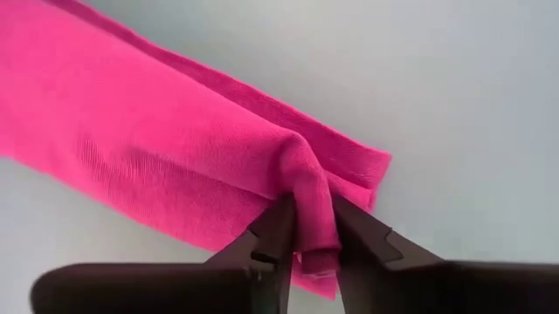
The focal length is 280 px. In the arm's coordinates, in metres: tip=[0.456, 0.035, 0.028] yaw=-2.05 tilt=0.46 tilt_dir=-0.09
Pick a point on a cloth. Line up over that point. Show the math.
Cloth: at (127, 120)
Where the gripper would land: (310, 206)
Error right in the image ≈ -0.082 m
Error up in the image ≈ 0.035 m
Image right, in the arm's axes = (cos(yaw), sin(yaw)) = (cos(-2.05), sin(-2.05)) = (-0.461, -0.887)
Image up, in the arm's axes = (-sin(yaw), cos(yaw)) = (0.887, -0.461)
Move = error right · image right + error up · image up = -0.082 · (-0.461, -0.887) + 0.035 · (0.887, -0.461) = (0.069, 0.057) m
Goal = tip + move = (0.456, 0.035) + (0.069, 0.057) = (0.525, 0.092) m
Length of the move = √(0.069² + 0.057²) = 0.089 m
Lined up already (within 0.02 m)? 0.089 ≥ 0.02, so no
